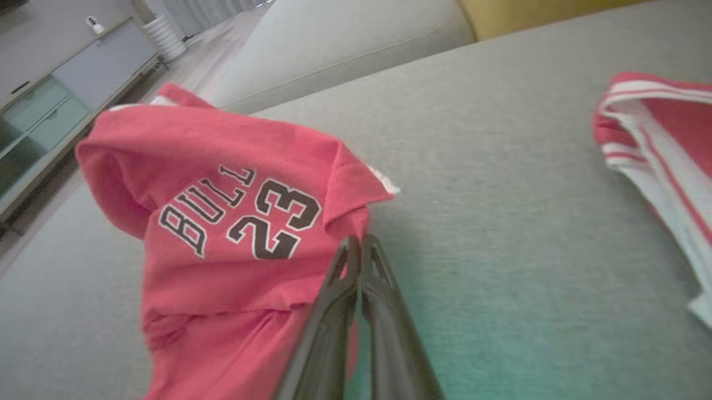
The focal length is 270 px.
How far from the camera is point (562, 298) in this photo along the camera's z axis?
12.6 cm

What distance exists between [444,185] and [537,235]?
6.2 centimetres

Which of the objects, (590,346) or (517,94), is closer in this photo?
(590,346)

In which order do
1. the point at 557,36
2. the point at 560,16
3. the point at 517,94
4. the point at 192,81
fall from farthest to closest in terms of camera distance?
1. the point at 192,81
2. the point at 560,16
3. the point at 557,36
4. the point at 517,94

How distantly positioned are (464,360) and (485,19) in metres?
0.521

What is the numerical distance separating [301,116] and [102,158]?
0.205m

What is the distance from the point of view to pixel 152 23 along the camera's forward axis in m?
2.526

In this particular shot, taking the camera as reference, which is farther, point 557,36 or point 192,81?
point 192,81

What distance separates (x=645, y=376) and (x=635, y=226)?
7.1 centimetres

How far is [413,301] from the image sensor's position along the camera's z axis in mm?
148

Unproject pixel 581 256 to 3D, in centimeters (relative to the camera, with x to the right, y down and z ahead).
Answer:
(11.2, 1.7, 13.3)

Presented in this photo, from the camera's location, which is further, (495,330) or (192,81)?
(192,81)

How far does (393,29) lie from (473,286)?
1.604 feet

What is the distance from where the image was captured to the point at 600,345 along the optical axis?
113 mm

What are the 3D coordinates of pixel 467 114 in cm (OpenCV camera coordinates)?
(8.9, -8.6, 21.7)

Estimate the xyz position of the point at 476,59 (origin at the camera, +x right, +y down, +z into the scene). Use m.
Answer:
(0.120, -0.161, 0.267)

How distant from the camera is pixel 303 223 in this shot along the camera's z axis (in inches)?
4.83

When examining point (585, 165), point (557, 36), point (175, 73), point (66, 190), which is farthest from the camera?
point (175, 73)

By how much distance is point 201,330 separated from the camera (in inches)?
5.37

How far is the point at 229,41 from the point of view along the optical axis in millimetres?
2415

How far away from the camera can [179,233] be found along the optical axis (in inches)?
5.23

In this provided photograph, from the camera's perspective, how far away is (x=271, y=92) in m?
0.529

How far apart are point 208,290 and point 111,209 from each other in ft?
0.282
